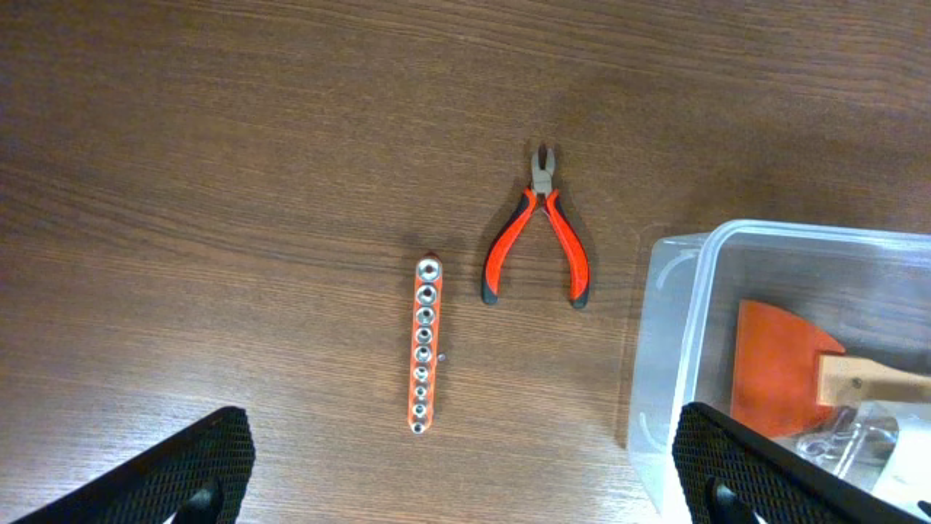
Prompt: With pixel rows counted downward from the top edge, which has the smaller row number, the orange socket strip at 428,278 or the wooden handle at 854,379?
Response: the orange socket strip

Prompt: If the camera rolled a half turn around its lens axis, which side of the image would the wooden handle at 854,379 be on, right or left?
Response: left

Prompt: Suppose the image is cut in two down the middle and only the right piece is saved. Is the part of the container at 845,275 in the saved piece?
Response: yes

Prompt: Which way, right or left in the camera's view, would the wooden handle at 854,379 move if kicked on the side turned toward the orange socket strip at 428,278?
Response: right

